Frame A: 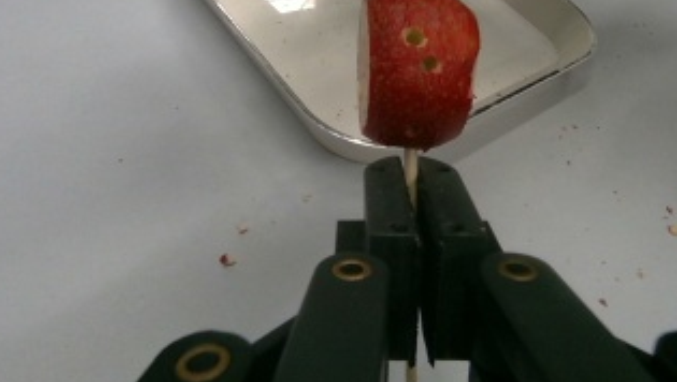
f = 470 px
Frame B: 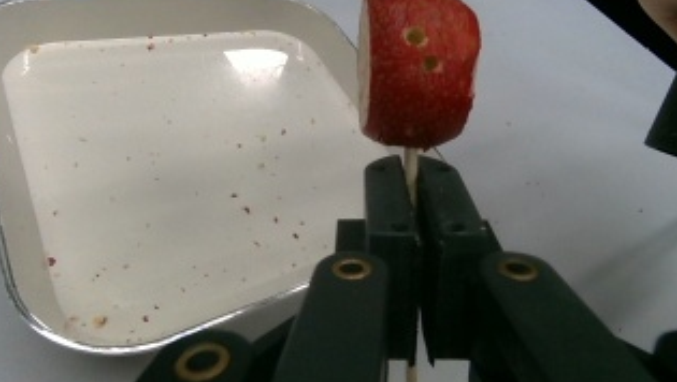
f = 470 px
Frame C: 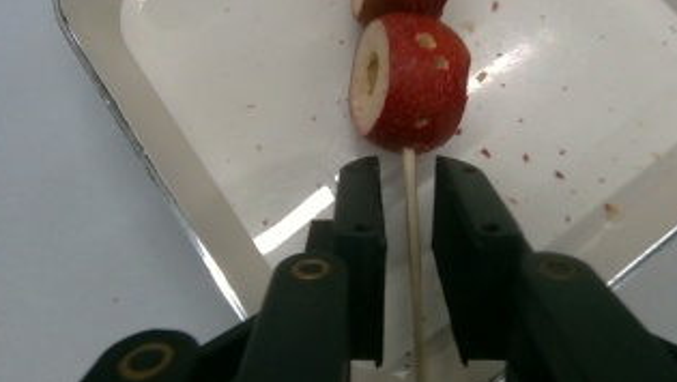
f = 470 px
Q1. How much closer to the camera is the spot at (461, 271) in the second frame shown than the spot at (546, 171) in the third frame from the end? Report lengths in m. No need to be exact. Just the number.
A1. 0.10

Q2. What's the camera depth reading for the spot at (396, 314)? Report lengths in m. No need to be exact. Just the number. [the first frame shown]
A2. 0.08

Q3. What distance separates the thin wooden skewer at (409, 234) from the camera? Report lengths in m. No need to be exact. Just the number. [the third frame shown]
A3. 0.09

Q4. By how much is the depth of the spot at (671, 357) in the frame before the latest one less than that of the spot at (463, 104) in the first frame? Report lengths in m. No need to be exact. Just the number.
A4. 0.03

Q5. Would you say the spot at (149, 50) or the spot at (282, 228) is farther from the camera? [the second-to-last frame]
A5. spot at (149, 50)

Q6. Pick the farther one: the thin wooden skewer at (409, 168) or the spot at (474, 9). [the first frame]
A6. spot at (474, 9)

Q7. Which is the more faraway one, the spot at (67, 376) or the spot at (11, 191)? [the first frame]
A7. spot at (11, 191)

